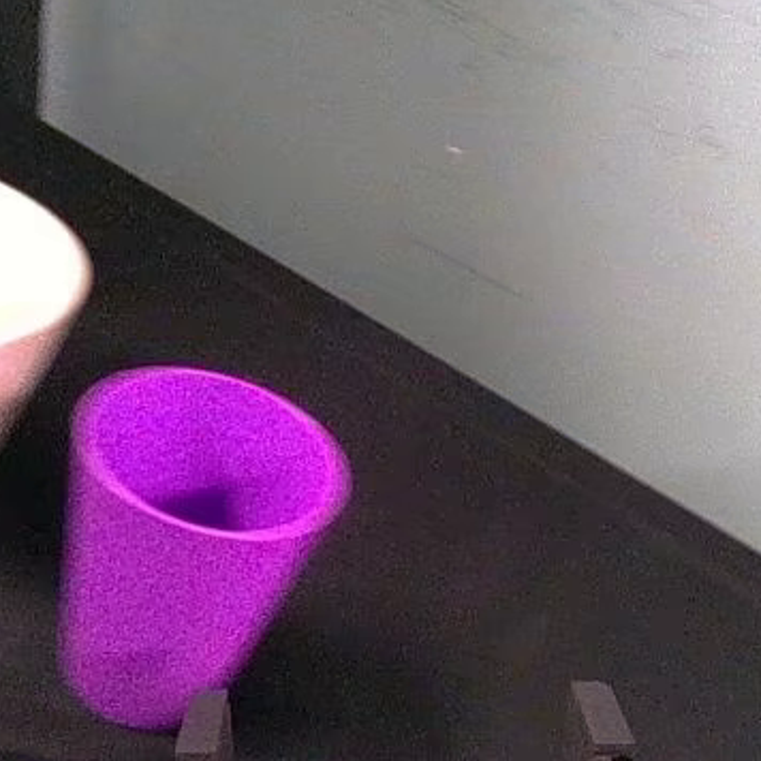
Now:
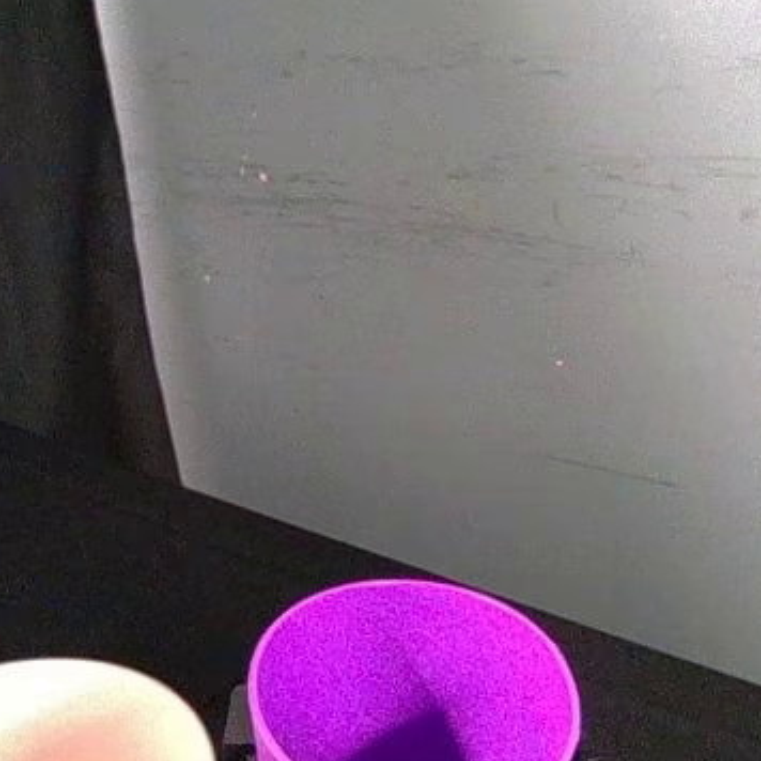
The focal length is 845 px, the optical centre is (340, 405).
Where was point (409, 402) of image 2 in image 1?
[296, 149]
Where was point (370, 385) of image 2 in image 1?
[263, 121]
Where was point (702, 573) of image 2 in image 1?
[510, 378]
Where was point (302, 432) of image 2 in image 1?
[179, 152]
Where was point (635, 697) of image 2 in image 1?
[447, 400]
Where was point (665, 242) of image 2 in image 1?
[587, 56]
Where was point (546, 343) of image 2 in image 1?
[446, 124]
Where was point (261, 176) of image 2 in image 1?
out of view
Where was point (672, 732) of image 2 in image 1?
[470, 429]
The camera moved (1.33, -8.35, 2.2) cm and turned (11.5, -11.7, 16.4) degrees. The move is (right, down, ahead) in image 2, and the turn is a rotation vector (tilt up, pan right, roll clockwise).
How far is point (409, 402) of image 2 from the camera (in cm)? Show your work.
In image 1: (296, 149)
Lens distortion: small
Without the rotation = (296, 149) rotated by (-11.5, 11.7, -16.4) degrees = (421, 321)
Shift in y = 321 - 402 = -81 px
Pixels from centre = 321 - 405 = -84 px
Depth = (focal length * move down - pixels from centre * move ahead) / shift = (845 * (-8.35) - (-84) * 2.2) / (-81) = (-7055.75 - (-184.8)) / (-81) = -6870.95 / (-81) = 84.8 cm
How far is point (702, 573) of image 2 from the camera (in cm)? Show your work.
In image 1: (510, 378)
Lens distortion: small
Without the rotation = (510, 378) rotated by (-11.5, 11.7, -16.4) degrees = (709, 474)
Shift in y = 474 - 573 = -99 px
Pixels from centre = 474 - 405 = 69 px
Depth = (focal length * move down - pixels from centre * move ahead) / shift = (845 * (-8.35) - 69 * 2.2) / (-99) = (-7055.75 - 151.8) / (-99) = -7207.55 / (-99) = 72.8 cm
